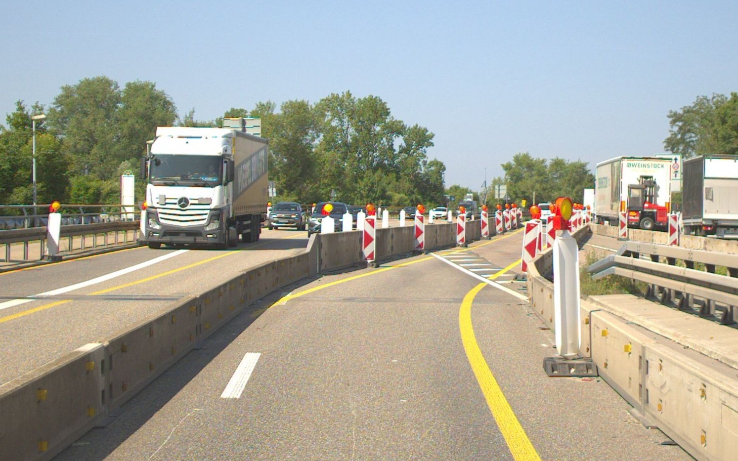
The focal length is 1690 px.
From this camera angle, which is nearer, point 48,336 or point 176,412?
point 176,412

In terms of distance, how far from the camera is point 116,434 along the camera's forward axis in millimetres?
10945

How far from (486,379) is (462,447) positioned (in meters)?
3.95

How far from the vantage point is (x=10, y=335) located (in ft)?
61.0

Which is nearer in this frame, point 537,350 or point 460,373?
point 460,373

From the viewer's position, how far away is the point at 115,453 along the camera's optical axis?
10.1m

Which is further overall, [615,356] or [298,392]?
[615,356]

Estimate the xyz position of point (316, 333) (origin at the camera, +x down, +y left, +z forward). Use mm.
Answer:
(1151, 595, 19120)

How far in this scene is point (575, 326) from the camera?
18.5 metres

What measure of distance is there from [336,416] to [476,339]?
6903 mm

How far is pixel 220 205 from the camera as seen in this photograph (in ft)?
176

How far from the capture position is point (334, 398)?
42.6ft

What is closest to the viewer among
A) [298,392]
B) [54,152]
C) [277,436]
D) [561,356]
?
[277,436]

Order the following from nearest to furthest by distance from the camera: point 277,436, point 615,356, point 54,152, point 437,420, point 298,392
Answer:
point 277,436, point 437,420, point 298,392, point 615,356, point 54,152

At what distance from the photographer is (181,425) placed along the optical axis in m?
11.4

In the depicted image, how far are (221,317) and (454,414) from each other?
6.65 meters

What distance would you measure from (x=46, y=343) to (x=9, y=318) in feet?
11.7

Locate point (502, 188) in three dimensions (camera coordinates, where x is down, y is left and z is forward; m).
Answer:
(-1.83, -5.95, 75.54)

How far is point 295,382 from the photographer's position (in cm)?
1401

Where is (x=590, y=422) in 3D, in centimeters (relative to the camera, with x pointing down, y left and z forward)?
(131, -153, 1164)

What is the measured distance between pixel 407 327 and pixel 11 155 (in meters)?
41.9

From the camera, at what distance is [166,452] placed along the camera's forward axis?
1019 centimetres

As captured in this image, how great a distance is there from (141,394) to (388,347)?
526 cm
